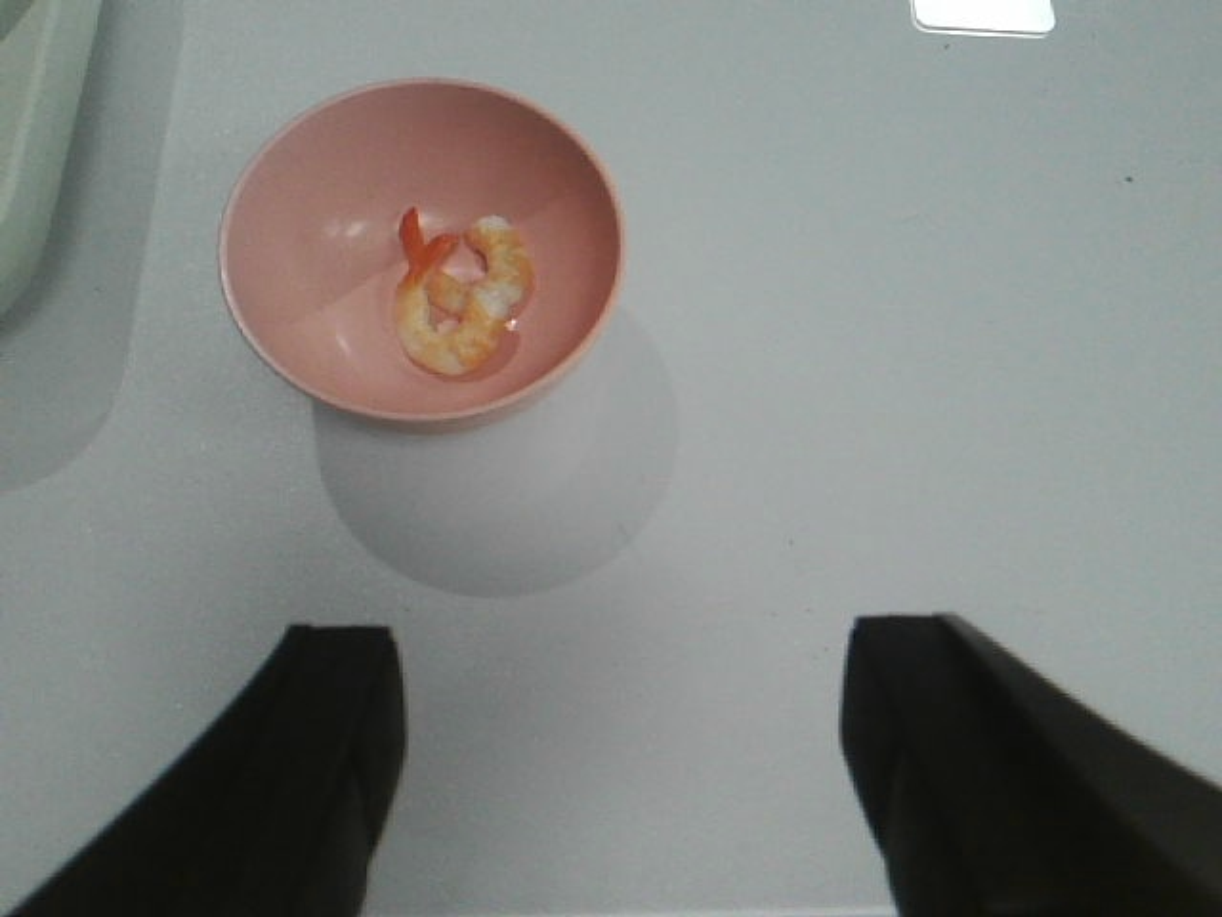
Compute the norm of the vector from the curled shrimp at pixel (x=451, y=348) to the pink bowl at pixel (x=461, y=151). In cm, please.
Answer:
Approximately 7.6 centimetres.
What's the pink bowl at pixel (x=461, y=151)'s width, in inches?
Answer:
Approximately 5.2 inches.
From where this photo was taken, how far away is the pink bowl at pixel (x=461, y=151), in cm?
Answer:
Approximately 36.0 centimetres.
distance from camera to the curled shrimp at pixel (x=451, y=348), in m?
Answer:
Approximately 0.352 metres.
